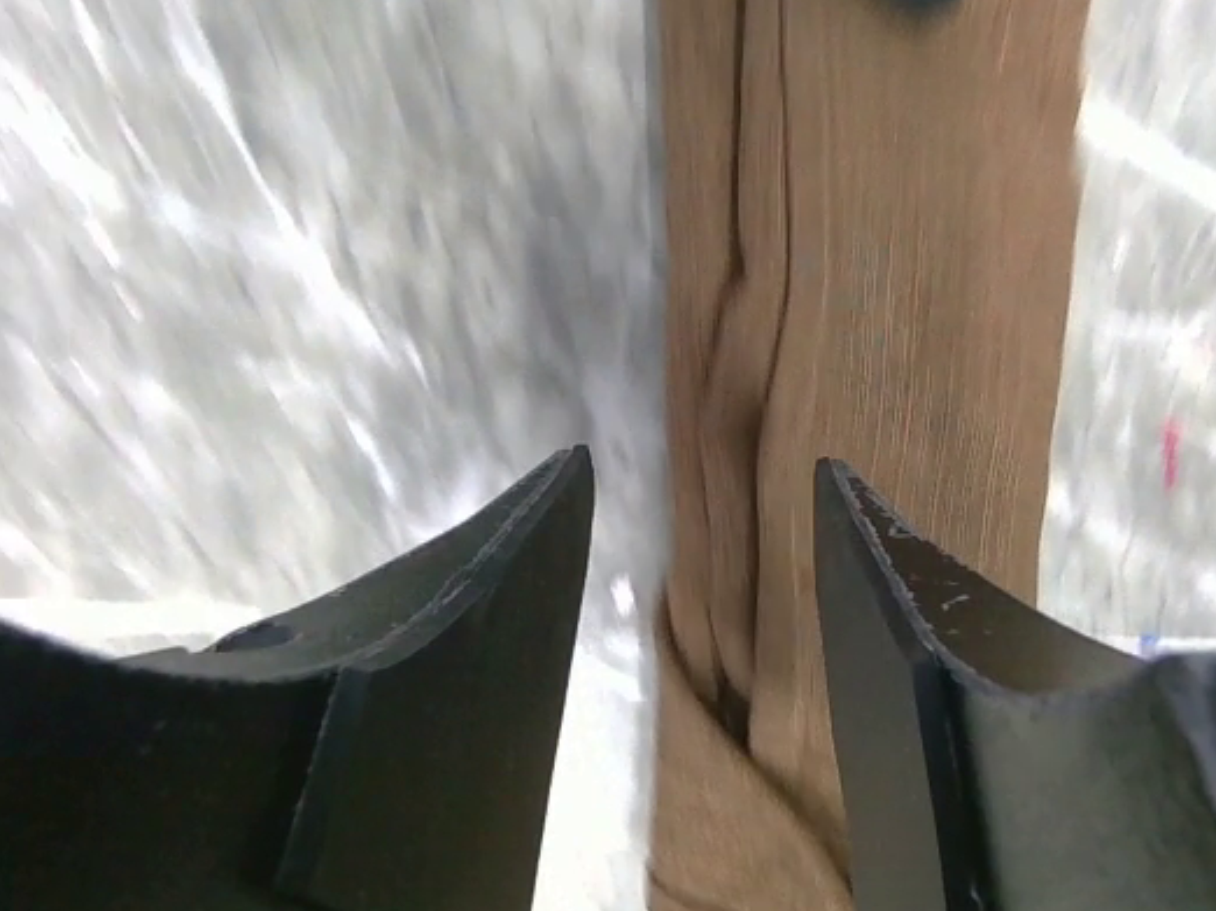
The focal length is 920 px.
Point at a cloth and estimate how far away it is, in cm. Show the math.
Location: (872, 157)
Opposite edges: (668, 365), (1057, 368)
Size in the image = sqrt((1057 - 668)^2 + (368 - 365)^2) = 389 px
Real size: about 8.8 cm
Depth = focal length * real size / size in the image = 920 * 8.8 / 389 = 20.8 cm
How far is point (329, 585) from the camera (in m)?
0.20
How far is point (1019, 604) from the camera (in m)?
0.09
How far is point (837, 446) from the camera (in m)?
0.20
